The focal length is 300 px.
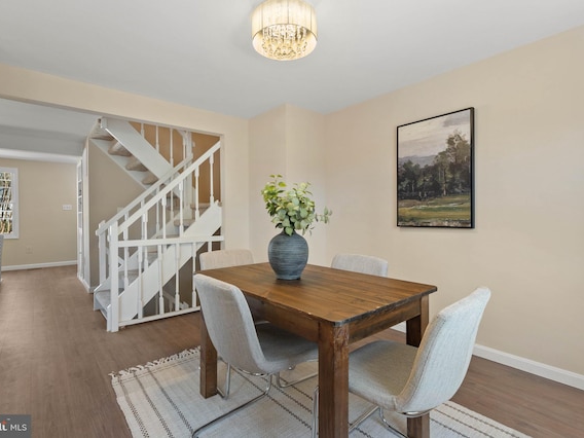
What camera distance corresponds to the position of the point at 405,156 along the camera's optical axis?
2.77 m

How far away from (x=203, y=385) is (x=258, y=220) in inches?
78.0

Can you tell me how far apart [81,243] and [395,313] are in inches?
217

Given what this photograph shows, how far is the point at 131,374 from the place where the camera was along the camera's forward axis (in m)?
2.08

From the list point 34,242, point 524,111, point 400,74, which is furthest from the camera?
point 34,242

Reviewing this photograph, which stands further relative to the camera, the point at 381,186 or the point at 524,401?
the point at 381,186

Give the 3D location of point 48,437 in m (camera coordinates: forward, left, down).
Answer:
(1.47, 1.19, 1.07)

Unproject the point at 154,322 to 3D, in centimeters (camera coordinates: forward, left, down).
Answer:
(311, 141, 106)

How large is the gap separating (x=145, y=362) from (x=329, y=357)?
1.79 metres

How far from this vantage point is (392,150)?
2916 millimetres

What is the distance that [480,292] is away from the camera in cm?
114

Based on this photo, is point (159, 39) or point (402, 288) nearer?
point (402, 288)

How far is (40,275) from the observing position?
221 inches

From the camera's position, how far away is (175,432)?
5.05 feet

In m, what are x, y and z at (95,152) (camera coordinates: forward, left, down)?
(4.74, 3.09, -1.04)

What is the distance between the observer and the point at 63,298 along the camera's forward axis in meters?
4.01

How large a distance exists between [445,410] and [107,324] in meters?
2.89

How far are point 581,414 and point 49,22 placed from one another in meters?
3.76

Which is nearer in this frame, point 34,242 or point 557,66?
point 557,66

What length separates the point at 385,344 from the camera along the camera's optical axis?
1.54 m

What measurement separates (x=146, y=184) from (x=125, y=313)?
218 centimetres

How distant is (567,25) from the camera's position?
191cm

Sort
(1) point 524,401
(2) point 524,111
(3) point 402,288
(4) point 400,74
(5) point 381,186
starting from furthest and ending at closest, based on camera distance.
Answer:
(5) point 381,186, (4) point 400,74, (2) point 524,111, (1) point 524,401, (3) point 402,288
